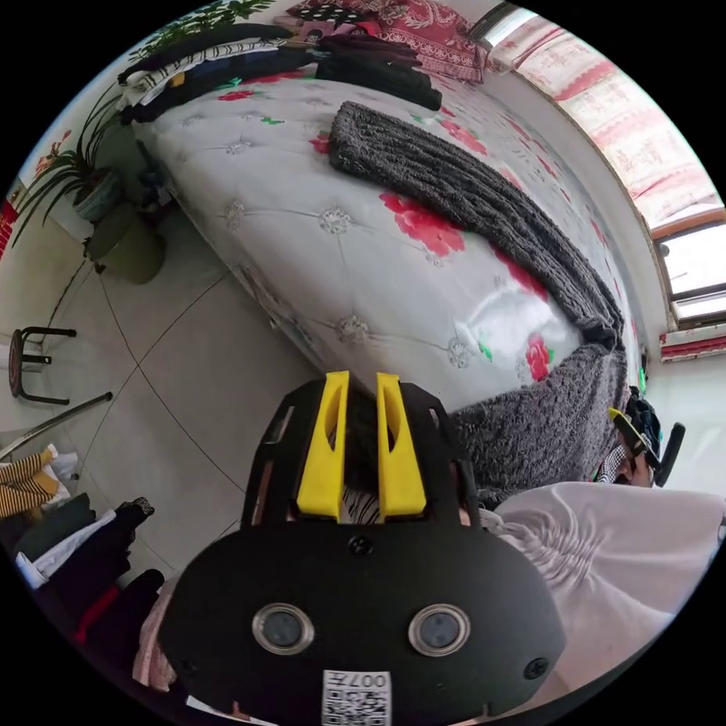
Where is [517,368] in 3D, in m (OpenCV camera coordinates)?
(0.214, 0.006, 0.262)

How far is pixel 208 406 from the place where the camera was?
2.798 feet

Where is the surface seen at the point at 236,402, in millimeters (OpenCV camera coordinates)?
(-572, 173, 899)

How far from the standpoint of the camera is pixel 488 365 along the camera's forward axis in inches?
9.56

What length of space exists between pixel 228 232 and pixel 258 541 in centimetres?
30.1

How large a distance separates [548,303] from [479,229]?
0.655 ft

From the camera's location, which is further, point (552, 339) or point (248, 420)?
point (248, 420)

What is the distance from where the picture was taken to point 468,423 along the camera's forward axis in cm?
21.8

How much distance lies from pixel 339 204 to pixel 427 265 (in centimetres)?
12.3

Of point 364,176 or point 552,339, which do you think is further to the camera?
point 552,339

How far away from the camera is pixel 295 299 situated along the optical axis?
23.0 centimetres

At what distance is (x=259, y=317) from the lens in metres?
0.98

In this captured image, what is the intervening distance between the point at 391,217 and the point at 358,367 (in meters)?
0.18

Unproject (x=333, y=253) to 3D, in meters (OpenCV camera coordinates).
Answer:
(-0.030, -0.110, 0.208)

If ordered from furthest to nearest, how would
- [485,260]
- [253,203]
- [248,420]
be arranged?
[248,420], [485,260], [253,203]

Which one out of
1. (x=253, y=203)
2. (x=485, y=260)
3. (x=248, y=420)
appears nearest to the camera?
(x=253, y=203)

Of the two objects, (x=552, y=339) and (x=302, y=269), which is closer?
(x=302, y=269)

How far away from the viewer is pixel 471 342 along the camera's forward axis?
0.24 m

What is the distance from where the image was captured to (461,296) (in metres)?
0.24

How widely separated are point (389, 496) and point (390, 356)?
168 millimetres

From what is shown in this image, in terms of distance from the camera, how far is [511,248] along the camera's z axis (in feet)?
0.88

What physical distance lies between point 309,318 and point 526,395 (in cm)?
27.4

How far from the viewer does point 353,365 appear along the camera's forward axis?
0.24 m
